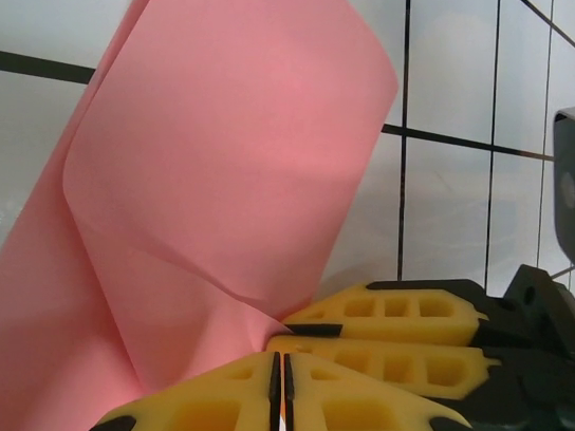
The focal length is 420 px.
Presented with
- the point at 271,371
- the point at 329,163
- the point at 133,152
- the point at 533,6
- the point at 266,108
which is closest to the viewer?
the point at 271,371

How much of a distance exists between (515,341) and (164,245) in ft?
0.34

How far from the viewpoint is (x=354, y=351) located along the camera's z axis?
0.12 meters

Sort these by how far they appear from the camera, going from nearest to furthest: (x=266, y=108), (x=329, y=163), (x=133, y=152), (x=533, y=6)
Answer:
1. (x=133, y=152)
2. (x=266, y=108)
3. (x=329, y=163)
4. (x=533, y=6)

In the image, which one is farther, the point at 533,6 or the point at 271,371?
the point at 533,6

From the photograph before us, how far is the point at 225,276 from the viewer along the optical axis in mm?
127

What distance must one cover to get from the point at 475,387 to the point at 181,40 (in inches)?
4.61

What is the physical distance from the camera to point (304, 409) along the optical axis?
0.218ft

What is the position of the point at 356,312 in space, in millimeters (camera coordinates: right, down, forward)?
(24, 33, 144)

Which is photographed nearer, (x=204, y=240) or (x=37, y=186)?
(x=37, y=186)

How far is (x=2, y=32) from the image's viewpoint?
85 mm

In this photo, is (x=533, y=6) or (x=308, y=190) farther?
(x=533, y=6)

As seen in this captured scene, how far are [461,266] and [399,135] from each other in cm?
9.5

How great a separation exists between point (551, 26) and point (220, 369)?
1.200ft

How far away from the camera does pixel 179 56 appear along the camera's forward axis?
0.11 m

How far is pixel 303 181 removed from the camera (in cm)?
14.7

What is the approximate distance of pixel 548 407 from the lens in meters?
0.10

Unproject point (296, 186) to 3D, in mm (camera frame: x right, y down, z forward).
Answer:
(3, -10, 145)

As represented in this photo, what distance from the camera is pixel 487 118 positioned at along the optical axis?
25.2 centimetres

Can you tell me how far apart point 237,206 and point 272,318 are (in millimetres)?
39

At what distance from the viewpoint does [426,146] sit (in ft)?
0.67

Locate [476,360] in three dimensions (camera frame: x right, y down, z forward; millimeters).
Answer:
(50, 38, 110)

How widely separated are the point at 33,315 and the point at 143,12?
0.255 ft
